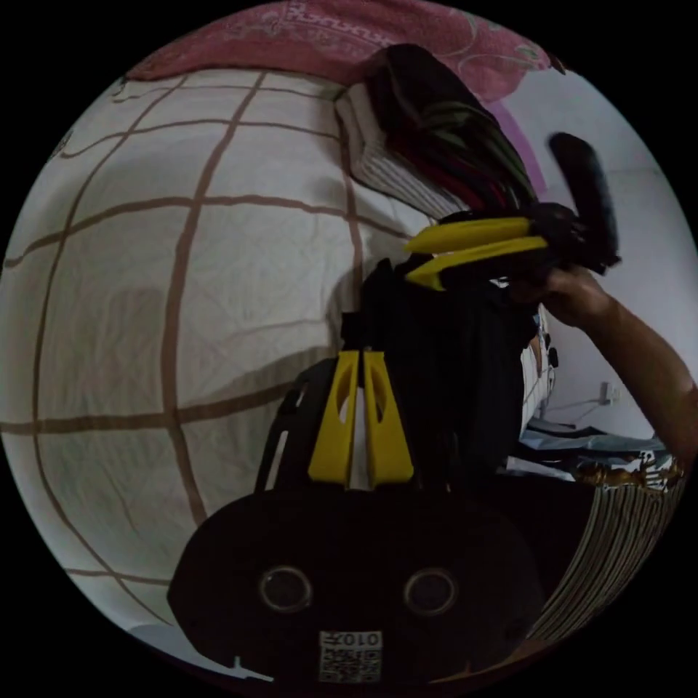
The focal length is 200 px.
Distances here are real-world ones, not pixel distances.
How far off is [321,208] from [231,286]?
0.14 m

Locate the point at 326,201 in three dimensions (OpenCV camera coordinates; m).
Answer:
(-0.030, -0.187, 0.204)

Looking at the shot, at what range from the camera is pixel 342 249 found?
0.692 feet

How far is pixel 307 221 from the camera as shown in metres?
0.19

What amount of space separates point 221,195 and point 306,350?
183 millimetres

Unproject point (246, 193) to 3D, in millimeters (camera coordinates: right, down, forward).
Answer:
(-107, -166, 152)

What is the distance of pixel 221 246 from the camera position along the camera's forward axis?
141 millimetres

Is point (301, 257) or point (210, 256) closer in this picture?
point (210, 256)

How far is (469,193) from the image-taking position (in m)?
0.24

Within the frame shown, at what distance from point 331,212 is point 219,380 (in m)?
0.22

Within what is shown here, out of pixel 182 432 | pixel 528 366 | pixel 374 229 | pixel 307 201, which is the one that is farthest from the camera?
pixel 528 366

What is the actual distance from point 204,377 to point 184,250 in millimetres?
110

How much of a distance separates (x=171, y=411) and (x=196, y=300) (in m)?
0.09

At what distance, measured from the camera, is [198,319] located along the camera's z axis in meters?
0.13

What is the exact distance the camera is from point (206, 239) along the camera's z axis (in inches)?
5.24

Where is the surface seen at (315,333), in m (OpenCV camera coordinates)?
(-0.033, -0.021, 0.186)

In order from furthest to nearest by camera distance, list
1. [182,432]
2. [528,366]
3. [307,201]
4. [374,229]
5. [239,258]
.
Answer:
[528,366]
[374,229]
[307,201]
[239,258]
[182,432]

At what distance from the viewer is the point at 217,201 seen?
13.7 centimetres

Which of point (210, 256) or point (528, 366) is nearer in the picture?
point (210, 256)

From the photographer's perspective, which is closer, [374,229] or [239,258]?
[239,258]

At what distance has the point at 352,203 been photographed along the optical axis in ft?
0.74

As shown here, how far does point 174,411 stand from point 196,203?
0.19 meters

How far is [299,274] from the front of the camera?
7.15 inches
